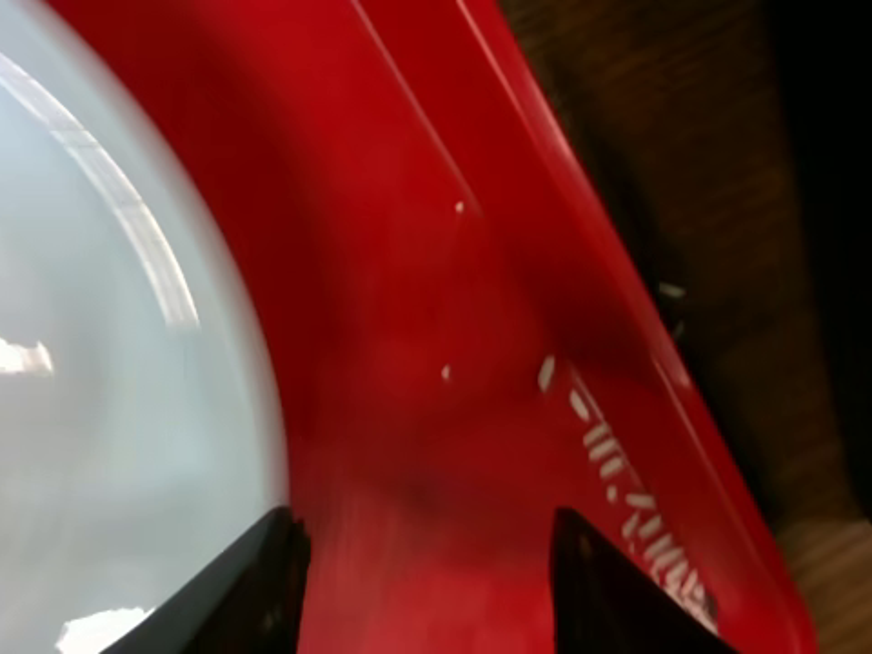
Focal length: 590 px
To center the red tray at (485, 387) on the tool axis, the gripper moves 1.3 centimetres to the right and 0.9 centimetres up.
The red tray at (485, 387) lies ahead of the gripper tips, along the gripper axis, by 3.0 centimetres.
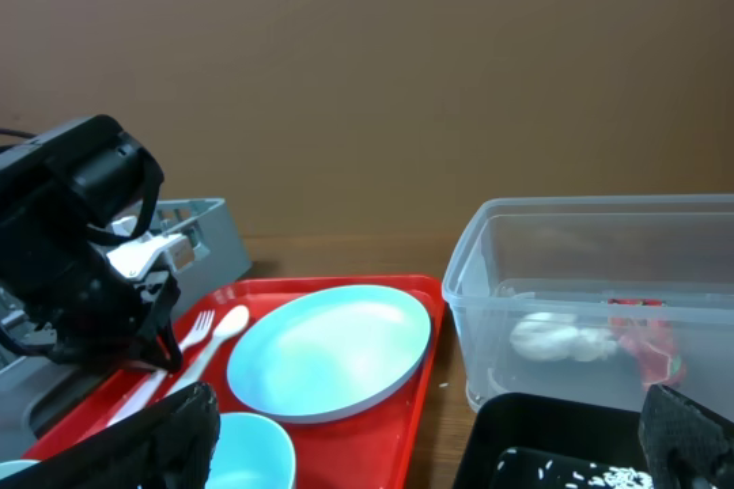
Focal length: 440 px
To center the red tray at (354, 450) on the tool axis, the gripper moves 5.4 centimetres to the left and 19.0 centimetres down.
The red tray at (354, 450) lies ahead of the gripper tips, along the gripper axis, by 14.8 centimetres.
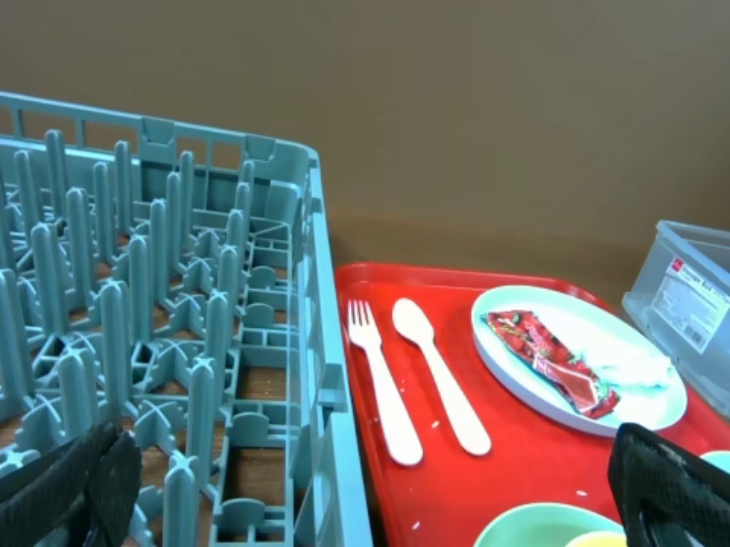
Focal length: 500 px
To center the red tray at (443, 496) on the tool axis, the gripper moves 4.1 centimetres to the right and 17.1 centimetres down.
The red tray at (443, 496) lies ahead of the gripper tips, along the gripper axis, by 13.0 centimetres.
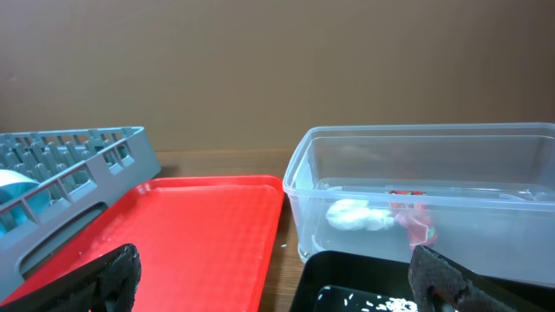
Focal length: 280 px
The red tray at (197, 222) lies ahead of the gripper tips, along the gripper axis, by 26.9 centimetres.
